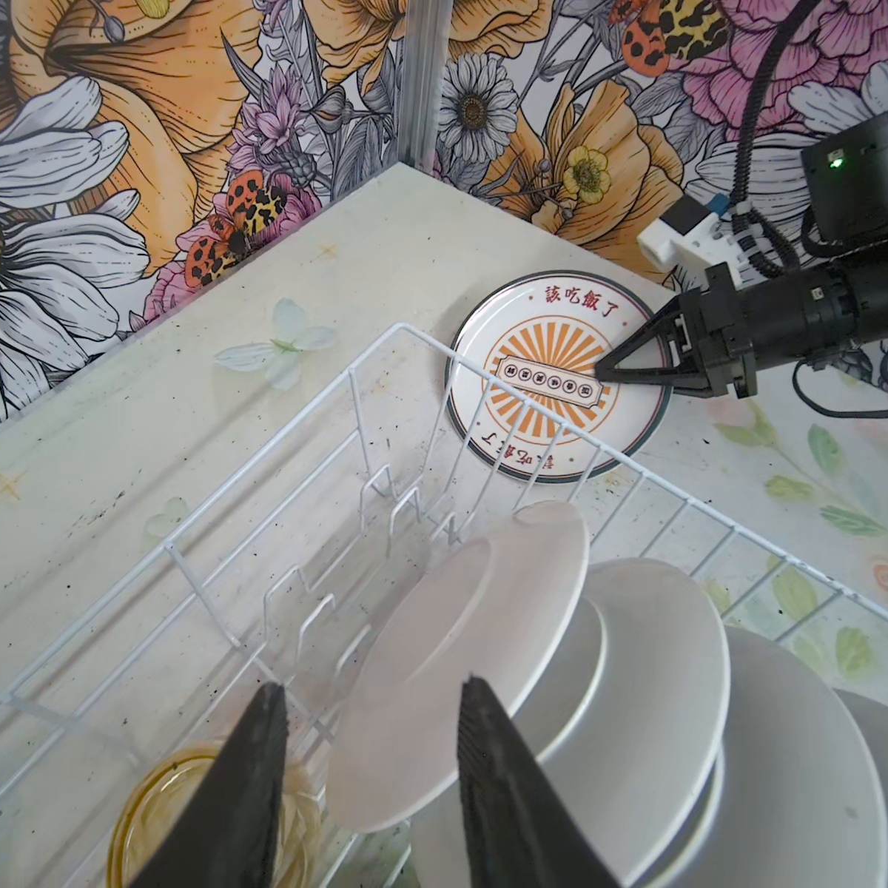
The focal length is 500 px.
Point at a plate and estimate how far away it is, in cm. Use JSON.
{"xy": [483, 618], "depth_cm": 21.0}
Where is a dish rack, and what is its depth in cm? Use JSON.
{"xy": [266, 593], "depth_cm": 34.7}
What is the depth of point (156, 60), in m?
0.40
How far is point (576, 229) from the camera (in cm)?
64.8
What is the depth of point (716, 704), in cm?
17.2
